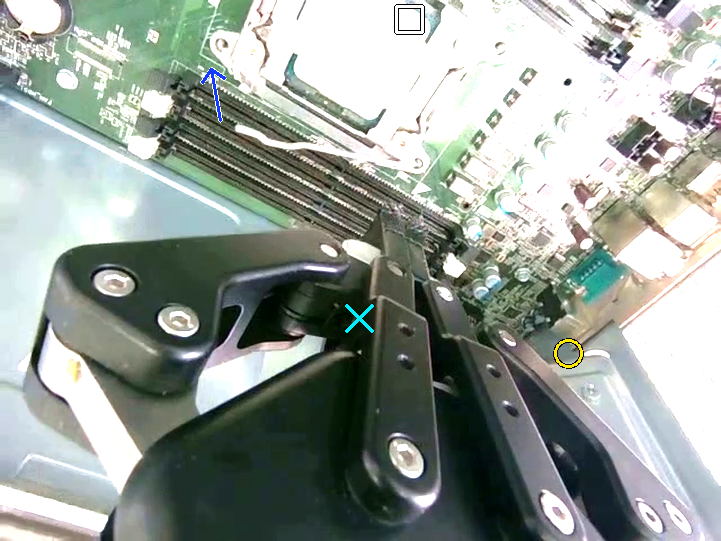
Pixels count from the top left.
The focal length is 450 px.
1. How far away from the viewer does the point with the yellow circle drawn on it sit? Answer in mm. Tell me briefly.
About 225 mm.
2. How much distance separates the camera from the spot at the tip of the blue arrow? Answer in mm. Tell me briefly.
Approximately 182 mm.
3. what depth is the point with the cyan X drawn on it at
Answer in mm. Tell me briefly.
102 mm from the camera.
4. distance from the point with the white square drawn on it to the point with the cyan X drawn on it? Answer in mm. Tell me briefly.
Estimated: 119 mm.
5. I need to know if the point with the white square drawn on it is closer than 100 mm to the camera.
No.
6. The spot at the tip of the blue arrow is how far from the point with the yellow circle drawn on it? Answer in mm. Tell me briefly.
Straight line: 212 mm.
